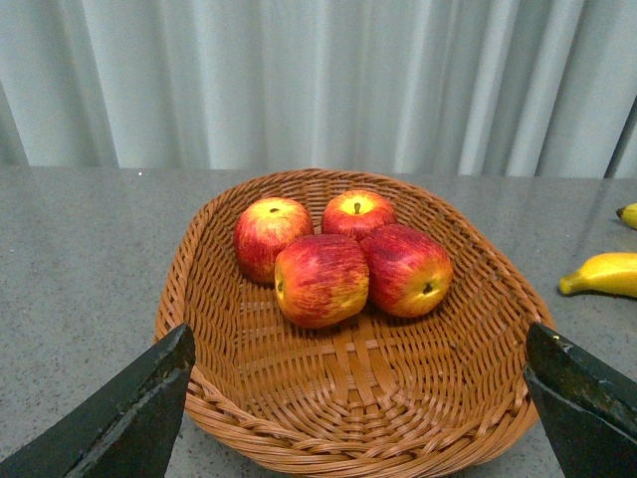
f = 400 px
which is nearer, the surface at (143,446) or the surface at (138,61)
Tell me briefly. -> Looks like the surface at (143,446).
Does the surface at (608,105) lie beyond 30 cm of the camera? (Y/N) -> Y
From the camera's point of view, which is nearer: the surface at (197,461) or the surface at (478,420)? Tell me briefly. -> The surface at (478,420) is closest.
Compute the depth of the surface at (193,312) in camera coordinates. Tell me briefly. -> 25.1 cm, roughly.
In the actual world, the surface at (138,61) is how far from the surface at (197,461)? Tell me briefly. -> Around 55.8 cm, point to point.
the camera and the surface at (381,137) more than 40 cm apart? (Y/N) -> Y
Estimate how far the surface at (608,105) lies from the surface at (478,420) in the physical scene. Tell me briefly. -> It's about 62.5 cm.
